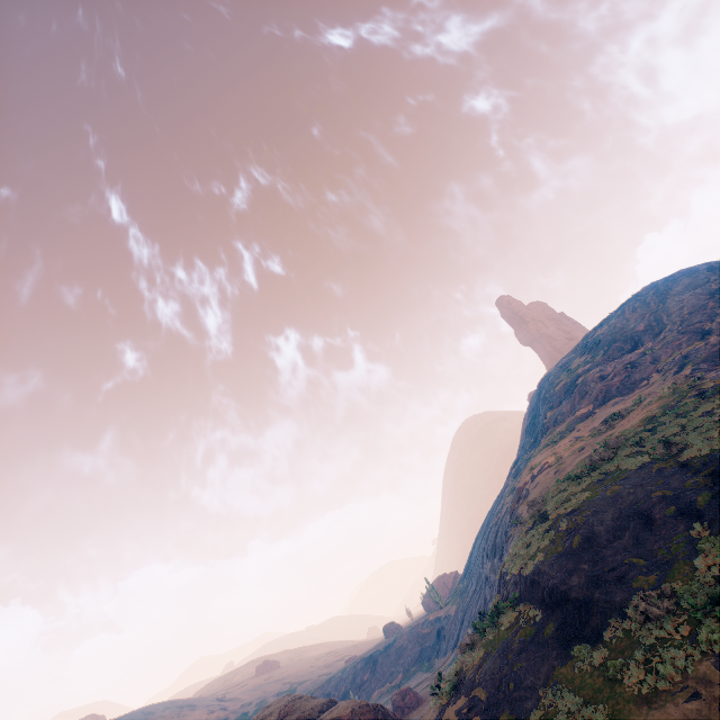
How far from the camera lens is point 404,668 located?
159 ft

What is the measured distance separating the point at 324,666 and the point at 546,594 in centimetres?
7877

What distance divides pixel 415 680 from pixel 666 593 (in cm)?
4418

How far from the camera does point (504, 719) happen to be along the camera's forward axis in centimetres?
1075

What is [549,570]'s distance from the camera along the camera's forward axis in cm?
1384

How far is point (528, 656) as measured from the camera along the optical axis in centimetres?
1188

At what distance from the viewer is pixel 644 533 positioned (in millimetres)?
12664

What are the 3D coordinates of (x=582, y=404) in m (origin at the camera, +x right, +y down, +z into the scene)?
(23.59, 4.72, 38.22)

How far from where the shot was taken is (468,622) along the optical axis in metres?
36.2

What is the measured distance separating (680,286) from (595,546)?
45.4 m

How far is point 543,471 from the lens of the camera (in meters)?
27.5

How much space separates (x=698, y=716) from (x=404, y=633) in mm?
56416

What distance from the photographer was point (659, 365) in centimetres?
3306

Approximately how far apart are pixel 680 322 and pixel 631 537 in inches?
1382

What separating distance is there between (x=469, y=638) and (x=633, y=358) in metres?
35.5

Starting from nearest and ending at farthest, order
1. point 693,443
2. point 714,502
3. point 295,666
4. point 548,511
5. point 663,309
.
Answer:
point 714,502 < point 693,443 < point 548,511 < point 663,309 < point 295,666

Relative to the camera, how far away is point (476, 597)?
37.7 metres

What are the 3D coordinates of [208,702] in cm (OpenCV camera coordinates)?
(-2735, 6191, 6506)

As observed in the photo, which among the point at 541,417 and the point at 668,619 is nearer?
the point at 668,619

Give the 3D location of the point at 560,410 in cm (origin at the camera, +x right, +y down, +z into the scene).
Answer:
(2392, 596, 4288)

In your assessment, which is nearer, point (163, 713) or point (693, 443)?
point (693, 443)

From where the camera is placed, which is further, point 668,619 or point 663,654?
point 668,619

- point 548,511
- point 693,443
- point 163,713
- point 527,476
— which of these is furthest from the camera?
point 163,713
